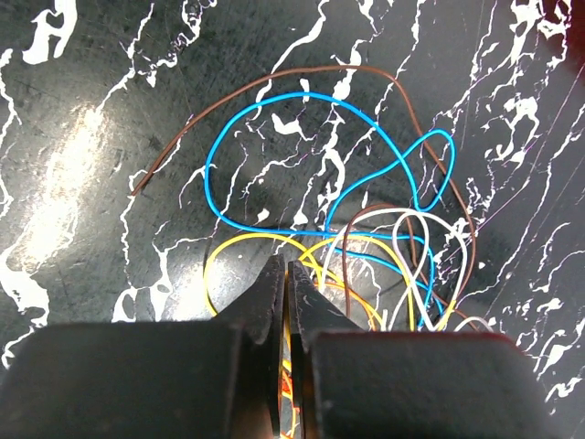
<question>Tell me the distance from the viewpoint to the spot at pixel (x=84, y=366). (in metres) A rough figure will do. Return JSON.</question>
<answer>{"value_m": 0.03}</answer>
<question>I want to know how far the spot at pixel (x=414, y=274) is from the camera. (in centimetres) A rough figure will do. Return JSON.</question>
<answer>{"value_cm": 22}</answer>
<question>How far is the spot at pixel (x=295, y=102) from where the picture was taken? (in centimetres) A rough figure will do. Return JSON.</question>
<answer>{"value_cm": 18}</answer>
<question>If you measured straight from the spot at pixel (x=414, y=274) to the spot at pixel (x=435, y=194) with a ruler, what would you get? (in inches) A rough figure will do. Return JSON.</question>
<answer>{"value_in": 2}</answer>
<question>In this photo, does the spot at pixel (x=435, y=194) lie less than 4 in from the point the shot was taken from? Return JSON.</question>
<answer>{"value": false}</answer>
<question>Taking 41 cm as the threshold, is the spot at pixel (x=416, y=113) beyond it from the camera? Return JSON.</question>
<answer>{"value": false}</answer>
